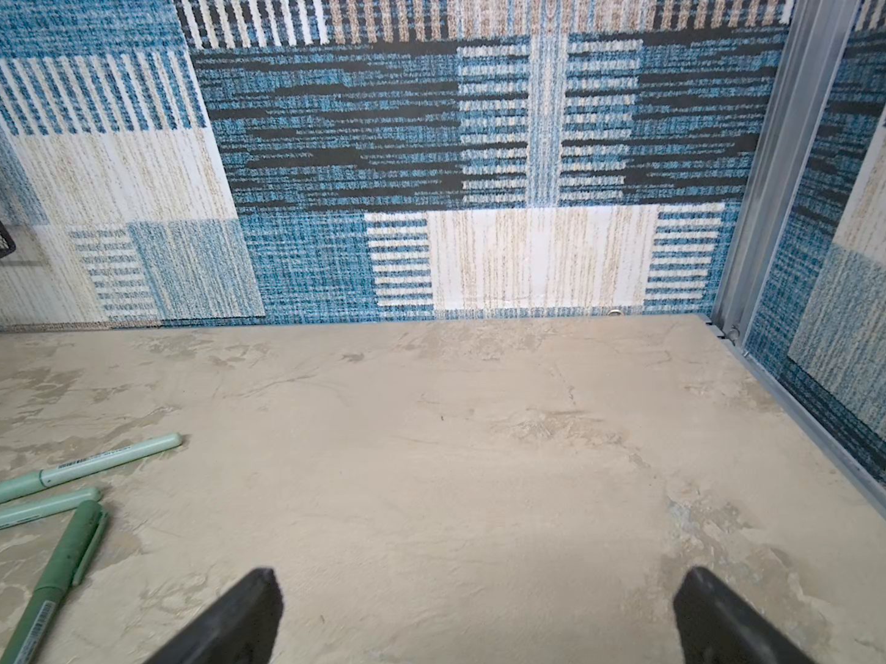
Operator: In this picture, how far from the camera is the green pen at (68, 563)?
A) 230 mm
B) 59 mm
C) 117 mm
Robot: A)
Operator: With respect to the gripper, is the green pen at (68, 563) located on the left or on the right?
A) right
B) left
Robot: B)
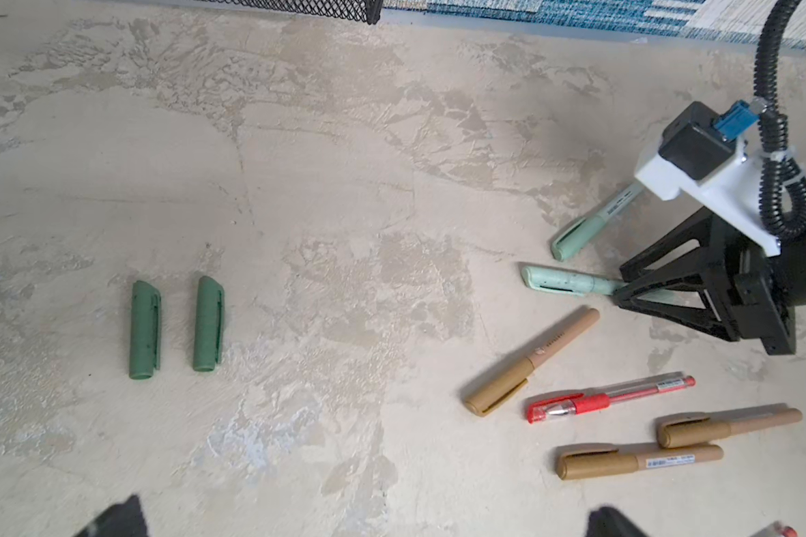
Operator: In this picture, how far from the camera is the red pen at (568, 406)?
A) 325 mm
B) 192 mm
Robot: A)
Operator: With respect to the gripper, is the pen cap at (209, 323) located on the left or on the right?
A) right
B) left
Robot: B)
